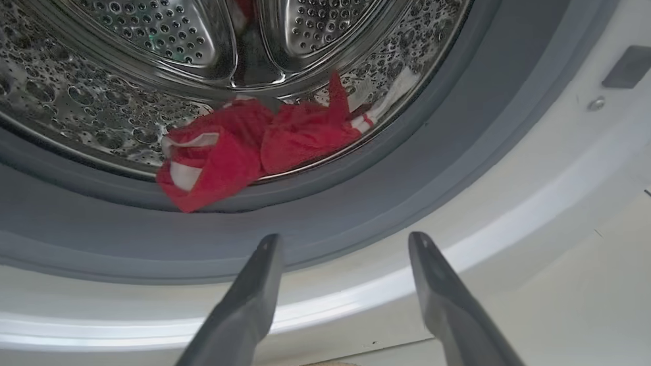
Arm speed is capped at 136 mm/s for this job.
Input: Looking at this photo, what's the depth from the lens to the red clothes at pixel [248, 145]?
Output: 20.2 centimetres.
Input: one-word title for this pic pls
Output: Laundry
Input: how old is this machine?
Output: Can't tell from the photo
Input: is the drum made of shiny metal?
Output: Yes, shiny metal
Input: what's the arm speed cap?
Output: 136 mm/s
